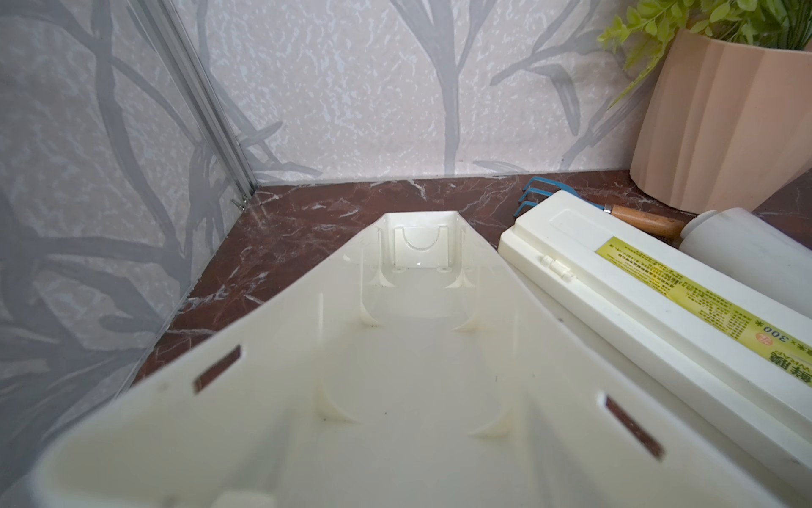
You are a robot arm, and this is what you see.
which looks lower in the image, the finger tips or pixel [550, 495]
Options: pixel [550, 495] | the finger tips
pixel [550, 495]
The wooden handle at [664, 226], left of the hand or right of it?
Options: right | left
right
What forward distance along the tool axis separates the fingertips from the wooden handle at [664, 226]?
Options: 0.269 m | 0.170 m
0.269 m
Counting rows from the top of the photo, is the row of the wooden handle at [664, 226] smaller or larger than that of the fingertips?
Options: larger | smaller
smaller
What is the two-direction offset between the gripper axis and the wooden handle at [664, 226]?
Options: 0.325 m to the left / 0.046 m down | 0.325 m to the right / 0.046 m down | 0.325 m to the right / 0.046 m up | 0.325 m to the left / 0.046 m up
0.325 m to the right / 0.046 m down
